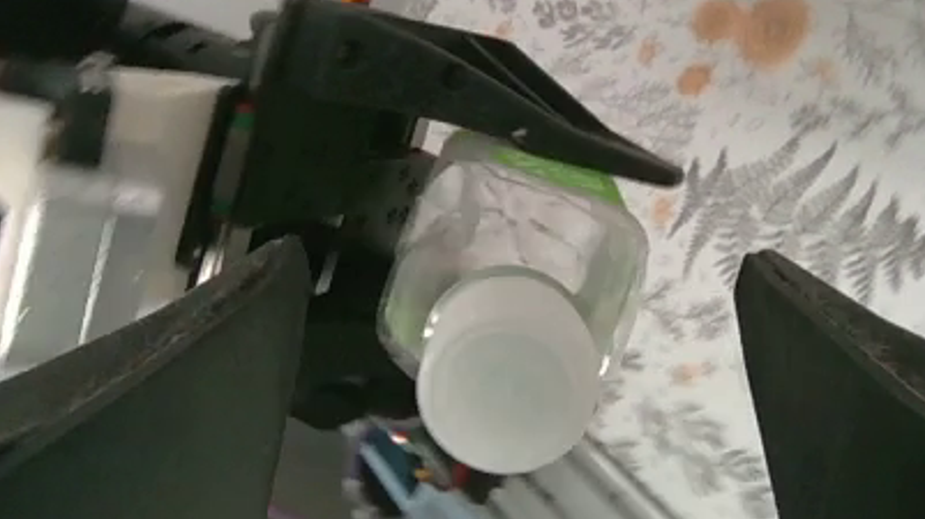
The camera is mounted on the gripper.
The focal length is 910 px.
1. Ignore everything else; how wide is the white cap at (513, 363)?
Around 3.2 centimeters across.
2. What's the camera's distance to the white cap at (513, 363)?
Maybe 15.8 centimeters.
